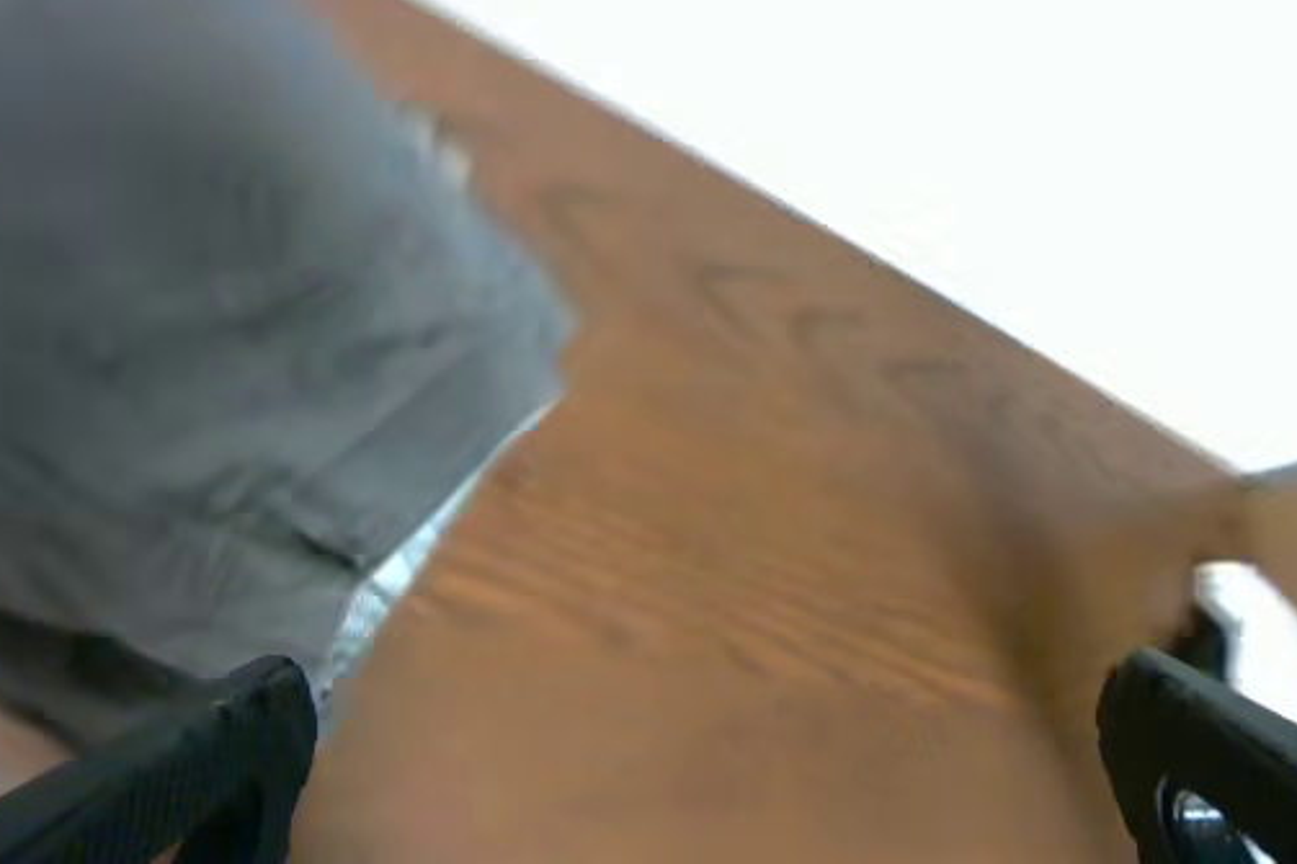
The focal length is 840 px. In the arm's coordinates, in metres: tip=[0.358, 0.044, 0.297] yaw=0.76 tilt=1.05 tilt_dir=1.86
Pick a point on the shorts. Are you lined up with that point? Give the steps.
Shorts: pixel (163, 375)
Spot straight below the gripper: (190, 748)
Offset right in the picture: about -0.049 m
Offset up in the picture: about 0.106 m
Picture right, in the arm's axes = (cos(yaw), sin(yaw)) = (cos(0.76), sin(0.76)) = (0.725, 0.689)
Picture up, in the arm's axes = (-sin(yaw), cos(yaw)) = (-0.689, 0.725)
Move = offset right * picture right + offset up * picture up = -0.049 * (0.725, 0.689) + 0.106 * (-0.689, 0.725) = (-0.109, 0.043) m
Goal = tip + move = (0.358, 0.044) + (-0.109, 0.043) = (0.249, 0.087) m
Length of the move = sqrt((-0.109)^2 + 0.043^2) = 0.117 m
Lined up (within 0.02 m)? 0.117 >= 0.02, so no
